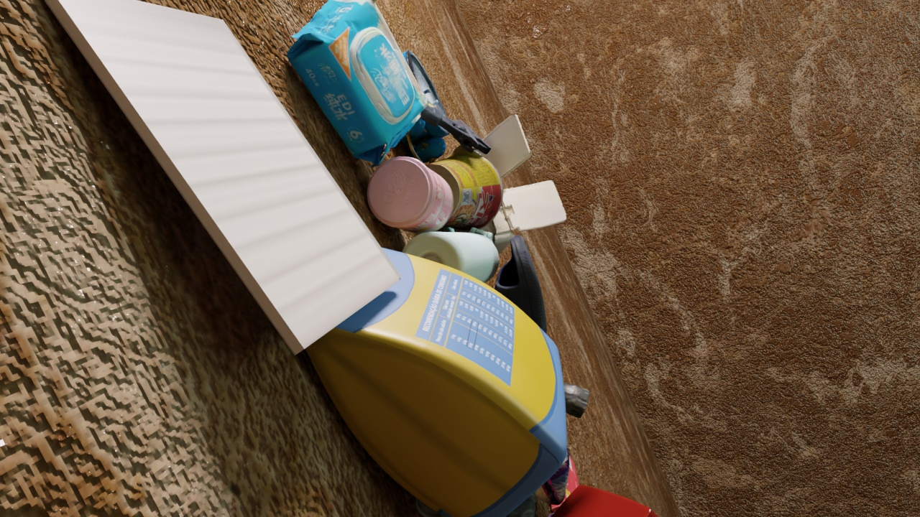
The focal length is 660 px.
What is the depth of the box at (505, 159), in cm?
88.0
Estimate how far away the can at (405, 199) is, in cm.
64.7
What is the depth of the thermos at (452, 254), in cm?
71.5
